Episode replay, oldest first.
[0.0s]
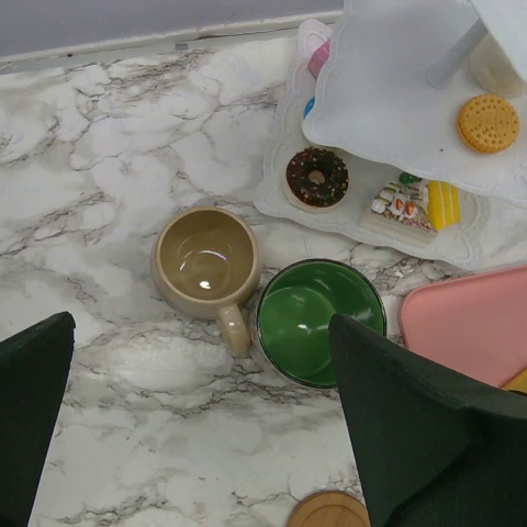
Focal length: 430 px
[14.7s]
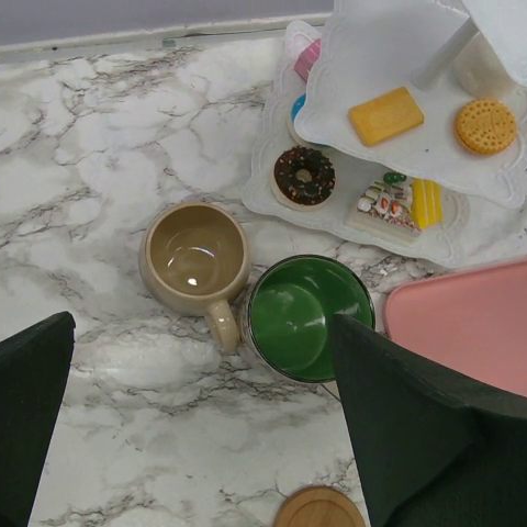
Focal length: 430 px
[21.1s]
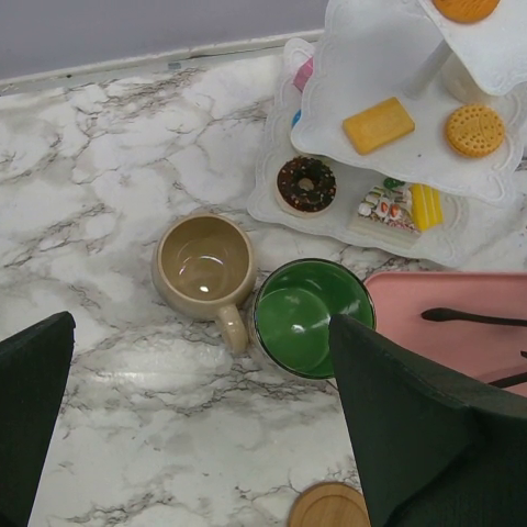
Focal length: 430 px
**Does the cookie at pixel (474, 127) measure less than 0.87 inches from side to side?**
no

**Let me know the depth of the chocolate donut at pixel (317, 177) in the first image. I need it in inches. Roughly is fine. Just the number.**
18

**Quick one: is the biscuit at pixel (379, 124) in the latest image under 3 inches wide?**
yes

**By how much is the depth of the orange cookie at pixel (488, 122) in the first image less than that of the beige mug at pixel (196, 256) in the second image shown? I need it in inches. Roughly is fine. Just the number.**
3

